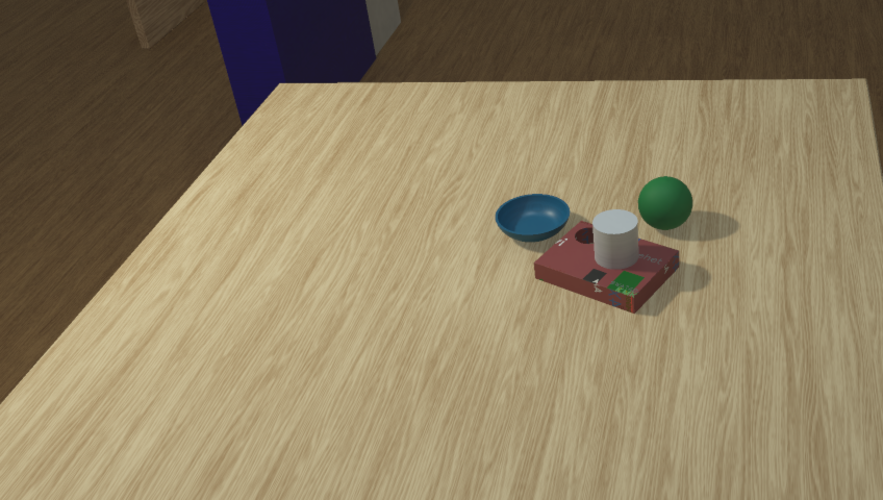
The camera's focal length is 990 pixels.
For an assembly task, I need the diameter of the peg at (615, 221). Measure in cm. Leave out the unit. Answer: 4.4
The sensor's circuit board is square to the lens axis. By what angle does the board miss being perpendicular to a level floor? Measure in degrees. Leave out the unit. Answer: 34
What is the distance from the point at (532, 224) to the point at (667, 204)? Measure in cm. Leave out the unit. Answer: 15.3
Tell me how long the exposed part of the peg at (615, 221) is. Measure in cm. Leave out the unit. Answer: 4.2
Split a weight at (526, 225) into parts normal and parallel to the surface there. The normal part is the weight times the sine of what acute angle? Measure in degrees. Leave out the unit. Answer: 89
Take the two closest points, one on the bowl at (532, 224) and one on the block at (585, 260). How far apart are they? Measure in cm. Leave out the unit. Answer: 1.1
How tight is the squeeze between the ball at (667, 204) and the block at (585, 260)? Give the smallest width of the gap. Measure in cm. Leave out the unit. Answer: 3.1
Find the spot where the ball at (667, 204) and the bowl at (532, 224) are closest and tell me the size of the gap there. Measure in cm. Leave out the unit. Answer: 7.2
